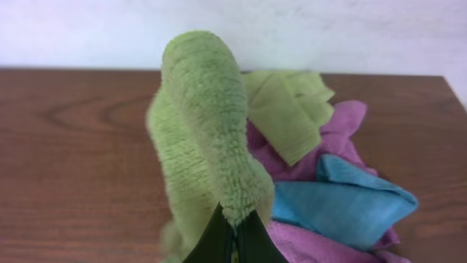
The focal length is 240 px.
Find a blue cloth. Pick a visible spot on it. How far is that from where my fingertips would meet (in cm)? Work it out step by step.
Where the fingertips would meet: at (230, 217), depth ≈ 9.5 cm
Blue cloth: at (347, 207), depth ≈ 35.8 cm
Forward = object depth − fingertip depth = 35.8 − 9.5 = 26.3 cm
Right of the fingertips ≈ 17.7 cm
Down from the fingertips ≈ 8.2 cm
Straight-line distance = √(forward² + right² + down²) = √(26.3² + 17.7² + 8.2²) = 32.7 cm
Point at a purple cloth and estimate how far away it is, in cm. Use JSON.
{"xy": [338, 130], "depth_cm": 42.8}
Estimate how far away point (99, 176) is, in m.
0.370
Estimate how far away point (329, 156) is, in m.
0.393
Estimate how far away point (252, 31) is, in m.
0.443
